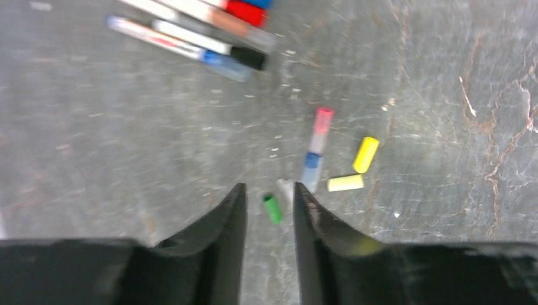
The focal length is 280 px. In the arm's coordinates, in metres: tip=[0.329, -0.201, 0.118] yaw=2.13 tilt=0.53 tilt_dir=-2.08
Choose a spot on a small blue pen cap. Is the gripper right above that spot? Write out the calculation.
Small blue pen cap: at (223, 63)
Spot straight below the gripper: (304, 124)
Error right in the image ≈ -0.071 m
Error up in the image ≈ 0.052 m
Image right, in the arm's axes = (cos(yaw), sin(yaw)) = (cos(2.13), sin(2.13)) = (-0.531, 0.848)
Image up, in the arm's axes = (-sin(yaw), cos(yaw)) = (-0.848, -0.531)
Move = error right × image right + error up × image up = -0.071 × (-0.531, 0.848) + 0.052 × (-0.848, -0.531) = (-0.006, -0.088) m
New position = tip + move = (0.329, -0.201) + (-0.006, -0.088) = (0.323, -0.289) m
Distance to move = √((-0.006)² + (-0.088)²) = 0.088 m
Lined up (within 0.02 m)? 0.088 ≥ 0.02, so no
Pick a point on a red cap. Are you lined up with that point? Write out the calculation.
Red cap: at (252, 15)
Spot straight below the gripper: (304, 124)
Error right in the image ≈ -0.041 m
Error up in the image ≈ 0.088 m
Image right, in the arm's axes = (cos(yaw), sin(yaw)) = (cos(2.13), sin(2.13)) = (-0.531, 0.848)
Image up, in the arm's axes = (-sin(yaw), cos(yaw)) = (-0.848, -0.531)
Move = error right × image right + error up × image up = -0.041 × (-0.531, 0.848) + 0.088 × (-0.848, -0.531) = (-0.053, -0.081) m
New position = tip + move = (0.329, -0.201) + (-0.053, -0.081) = (0.276, -0.282) m
Distance to move = √((-0.053)² + (-0.081)²) = 0.097 m
Lined up (within 0.02 m)? 0.097 ≥ 0.02, so no
